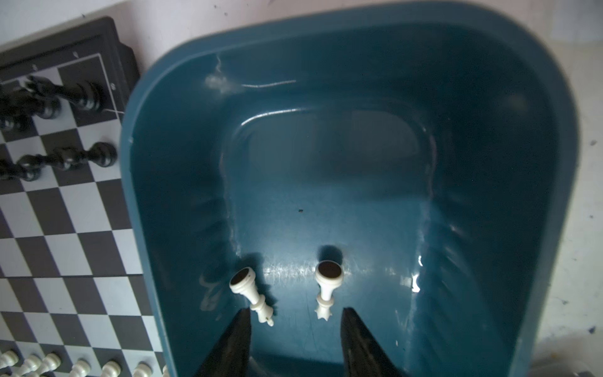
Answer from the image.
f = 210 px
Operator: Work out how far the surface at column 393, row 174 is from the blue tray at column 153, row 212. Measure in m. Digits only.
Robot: 0.135
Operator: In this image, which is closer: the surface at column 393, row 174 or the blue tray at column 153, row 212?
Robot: blue tray at column 153, row 212
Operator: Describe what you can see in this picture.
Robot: A black gripper reaches into a dark teal plastic bin holding two white chess pieces, with a chessboard set with black and white pieces to the left on a pale surface.
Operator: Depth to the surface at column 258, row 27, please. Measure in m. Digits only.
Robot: 0.069
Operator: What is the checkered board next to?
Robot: It is next to the blue-green plastic bin.
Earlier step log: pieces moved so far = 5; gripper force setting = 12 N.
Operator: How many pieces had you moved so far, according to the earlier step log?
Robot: 5 pieces
